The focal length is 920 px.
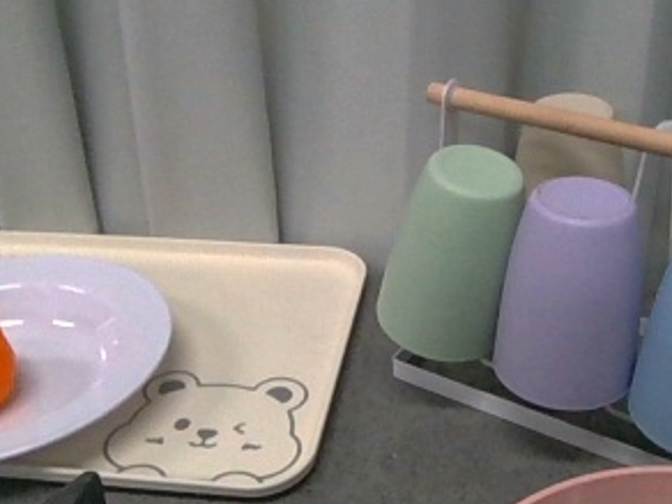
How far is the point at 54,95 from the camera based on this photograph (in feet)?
2.264

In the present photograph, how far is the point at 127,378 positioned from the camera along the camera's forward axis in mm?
557

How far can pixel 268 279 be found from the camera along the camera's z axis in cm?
69.9

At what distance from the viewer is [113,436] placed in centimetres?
54.8

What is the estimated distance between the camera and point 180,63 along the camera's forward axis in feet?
2.114

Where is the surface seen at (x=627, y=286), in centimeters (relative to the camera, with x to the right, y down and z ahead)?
(14.4, 1.7, 44.6)

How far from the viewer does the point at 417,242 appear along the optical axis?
501 millimetres

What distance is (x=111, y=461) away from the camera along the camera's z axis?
20.85 inches

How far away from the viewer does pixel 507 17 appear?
626mm

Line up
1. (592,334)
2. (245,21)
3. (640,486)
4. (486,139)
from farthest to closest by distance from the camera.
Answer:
(245,21) → (486,139) → (592,334) → (640,486)

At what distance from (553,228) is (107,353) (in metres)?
0.318

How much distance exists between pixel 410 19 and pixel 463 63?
4.9 centimetres

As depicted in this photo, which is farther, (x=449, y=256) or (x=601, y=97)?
(x=601, y=97)

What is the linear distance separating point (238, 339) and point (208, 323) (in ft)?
0.102

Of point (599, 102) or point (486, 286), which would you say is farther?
point (599, 102)

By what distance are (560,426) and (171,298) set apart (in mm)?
304

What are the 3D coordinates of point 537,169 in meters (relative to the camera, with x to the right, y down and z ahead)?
(0.126, -0.051, 0.568)

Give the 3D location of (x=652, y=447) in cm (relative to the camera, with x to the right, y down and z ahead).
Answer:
(18.3, 11.3, 51.4)

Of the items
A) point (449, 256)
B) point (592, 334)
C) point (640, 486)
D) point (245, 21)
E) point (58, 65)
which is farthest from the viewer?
point (58, 65)

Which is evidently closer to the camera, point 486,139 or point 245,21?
point 486,139

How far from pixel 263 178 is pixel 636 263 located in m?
0.332

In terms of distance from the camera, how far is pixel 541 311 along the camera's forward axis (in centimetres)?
45.7

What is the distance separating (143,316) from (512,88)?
0.998ft
